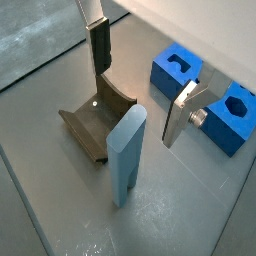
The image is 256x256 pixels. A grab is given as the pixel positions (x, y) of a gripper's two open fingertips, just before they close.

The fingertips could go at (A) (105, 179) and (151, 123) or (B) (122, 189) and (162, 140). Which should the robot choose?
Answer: A

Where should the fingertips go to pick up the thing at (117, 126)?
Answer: [[108, 172], [146, 124]]

